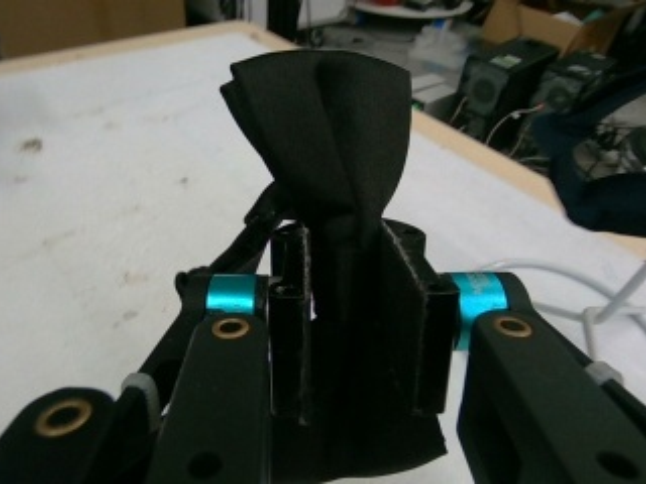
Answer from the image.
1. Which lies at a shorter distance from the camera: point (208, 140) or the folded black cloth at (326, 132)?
folded black cloth at (326, 132)
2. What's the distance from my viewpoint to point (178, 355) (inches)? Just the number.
2.8
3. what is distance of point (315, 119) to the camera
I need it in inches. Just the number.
4.0
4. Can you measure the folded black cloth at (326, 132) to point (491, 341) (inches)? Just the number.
2.3
